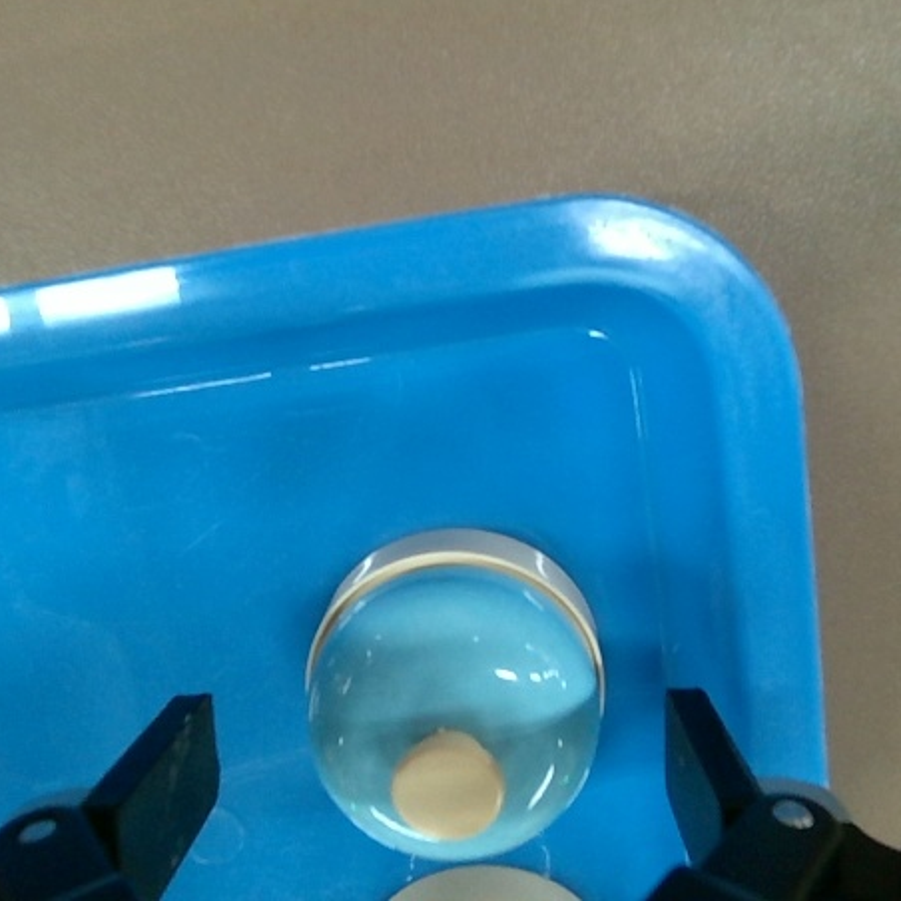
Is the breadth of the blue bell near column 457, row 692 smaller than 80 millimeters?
yes
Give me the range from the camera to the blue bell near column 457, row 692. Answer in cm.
approx. 13.9 centimeters
